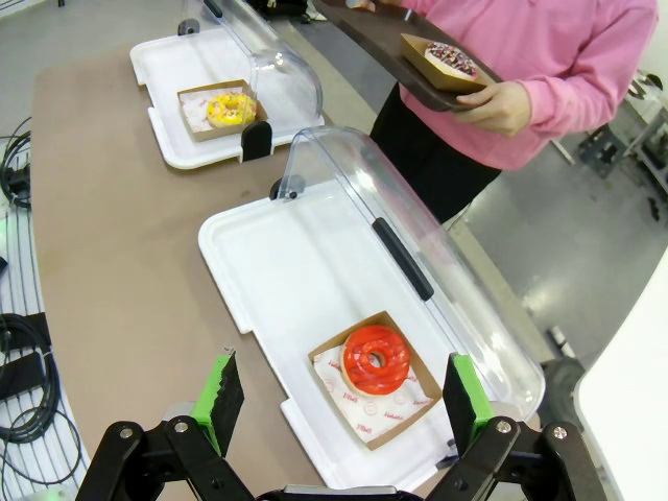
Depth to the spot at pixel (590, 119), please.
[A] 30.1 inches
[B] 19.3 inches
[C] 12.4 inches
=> B
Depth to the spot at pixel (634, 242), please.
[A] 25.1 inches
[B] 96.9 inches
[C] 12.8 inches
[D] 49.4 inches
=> B
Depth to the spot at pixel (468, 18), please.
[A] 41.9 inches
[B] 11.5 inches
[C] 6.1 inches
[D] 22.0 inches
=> D
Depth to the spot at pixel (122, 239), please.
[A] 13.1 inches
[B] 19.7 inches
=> B
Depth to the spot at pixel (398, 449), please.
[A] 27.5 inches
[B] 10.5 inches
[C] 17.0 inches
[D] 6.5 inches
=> C
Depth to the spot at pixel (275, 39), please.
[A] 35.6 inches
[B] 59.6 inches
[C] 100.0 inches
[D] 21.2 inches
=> D
